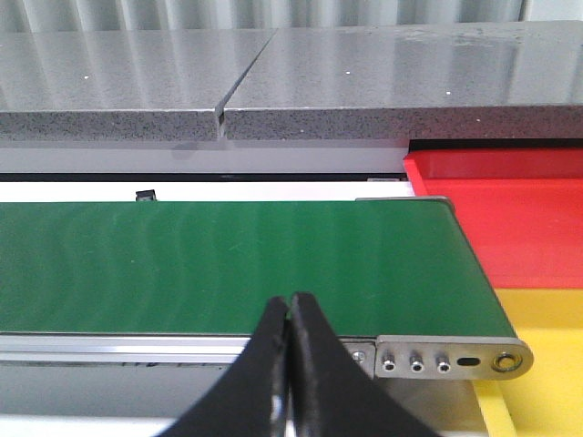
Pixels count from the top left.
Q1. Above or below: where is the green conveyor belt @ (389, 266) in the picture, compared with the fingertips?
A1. Above.

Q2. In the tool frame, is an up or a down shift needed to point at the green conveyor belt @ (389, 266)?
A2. Down.

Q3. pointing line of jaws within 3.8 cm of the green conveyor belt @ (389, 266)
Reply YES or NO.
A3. NO.

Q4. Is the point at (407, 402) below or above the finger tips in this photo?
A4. Below.

